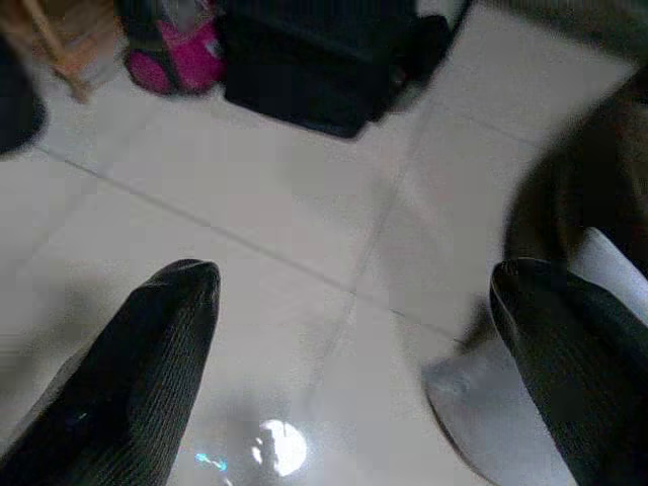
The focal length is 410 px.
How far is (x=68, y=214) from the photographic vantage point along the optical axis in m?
0.815

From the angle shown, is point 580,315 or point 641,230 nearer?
point 580,315

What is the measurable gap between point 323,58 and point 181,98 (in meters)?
0.374

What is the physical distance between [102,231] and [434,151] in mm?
733

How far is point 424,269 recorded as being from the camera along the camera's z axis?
0.828 metres

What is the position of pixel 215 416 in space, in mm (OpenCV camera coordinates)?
(-173, 289, 666)

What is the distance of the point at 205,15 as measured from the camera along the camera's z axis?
0.838m

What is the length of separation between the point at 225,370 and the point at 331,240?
31.6 cm

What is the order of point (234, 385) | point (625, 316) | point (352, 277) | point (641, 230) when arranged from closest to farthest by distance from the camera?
point (625, 316) → point (641, 230) → point (234, 385) → point (352, 277)

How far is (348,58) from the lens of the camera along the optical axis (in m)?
0.778

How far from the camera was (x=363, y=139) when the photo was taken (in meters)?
0.961

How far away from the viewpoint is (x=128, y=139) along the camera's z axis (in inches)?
35.40

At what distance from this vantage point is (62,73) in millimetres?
850

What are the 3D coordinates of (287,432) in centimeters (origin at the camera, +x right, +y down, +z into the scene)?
(-5.7, 31.6, 66.6)

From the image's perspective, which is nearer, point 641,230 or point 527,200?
point 641,230

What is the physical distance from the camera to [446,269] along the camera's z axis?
2.731ft

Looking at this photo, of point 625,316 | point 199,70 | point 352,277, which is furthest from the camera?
point 199,70

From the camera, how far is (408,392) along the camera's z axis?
28.05 inches

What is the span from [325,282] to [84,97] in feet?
2.256

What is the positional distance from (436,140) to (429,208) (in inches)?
7.62

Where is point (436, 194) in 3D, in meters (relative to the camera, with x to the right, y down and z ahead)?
(0.252, -0.094, 0.908)

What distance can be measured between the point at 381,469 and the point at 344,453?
6.2cm

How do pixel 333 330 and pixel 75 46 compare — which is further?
pixel 75 46
